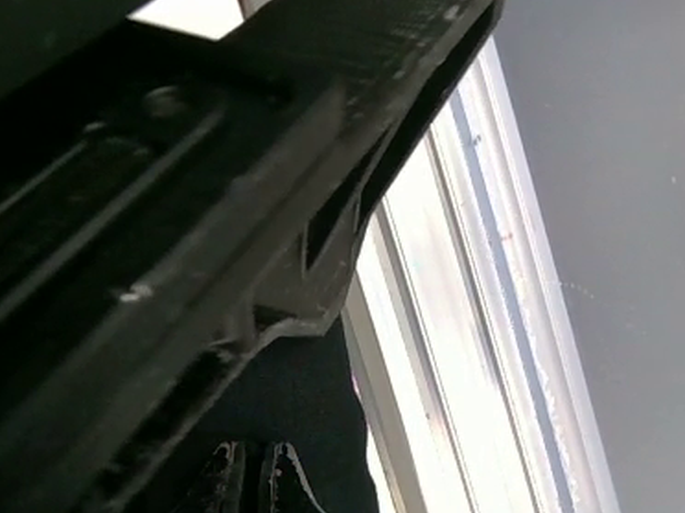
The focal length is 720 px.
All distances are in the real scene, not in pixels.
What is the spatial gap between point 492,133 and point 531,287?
0.055m

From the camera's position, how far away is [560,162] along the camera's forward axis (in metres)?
0.279

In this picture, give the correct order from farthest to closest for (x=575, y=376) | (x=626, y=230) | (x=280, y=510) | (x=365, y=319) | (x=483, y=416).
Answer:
(x=626, y=230) → (x=575, y=376) → (x=483, y=416) → (x=365, y=319) → (x=280, y=510)

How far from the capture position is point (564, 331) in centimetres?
26.6

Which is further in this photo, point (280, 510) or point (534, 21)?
point (534, 21)

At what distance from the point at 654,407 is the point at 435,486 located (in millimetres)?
130

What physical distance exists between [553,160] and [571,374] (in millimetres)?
79

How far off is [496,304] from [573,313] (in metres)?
0.043

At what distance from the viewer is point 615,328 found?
28.9 cm

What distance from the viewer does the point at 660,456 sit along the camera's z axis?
29.8cm

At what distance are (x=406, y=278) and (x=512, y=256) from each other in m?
0.050

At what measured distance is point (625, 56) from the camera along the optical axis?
31.9 cm

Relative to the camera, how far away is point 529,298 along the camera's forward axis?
25.7 centimetres

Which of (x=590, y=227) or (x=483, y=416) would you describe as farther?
(x=590, y=227)

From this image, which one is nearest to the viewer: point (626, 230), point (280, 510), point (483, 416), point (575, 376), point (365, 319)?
point (280, 510)

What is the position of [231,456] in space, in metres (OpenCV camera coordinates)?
(-0.021, 0.037, 0.129)

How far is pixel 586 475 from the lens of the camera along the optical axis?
0.264m

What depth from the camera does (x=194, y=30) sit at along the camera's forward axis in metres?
0.195

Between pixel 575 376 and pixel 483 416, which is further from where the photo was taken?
pixel 575 376

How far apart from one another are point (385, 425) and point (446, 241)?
0.208 feet

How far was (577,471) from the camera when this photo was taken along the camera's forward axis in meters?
0.261

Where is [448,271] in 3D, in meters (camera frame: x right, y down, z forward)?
(0.034, 0.005, 0.235)

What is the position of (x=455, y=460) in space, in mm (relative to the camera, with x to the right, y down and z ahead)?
(36, 65, 225)
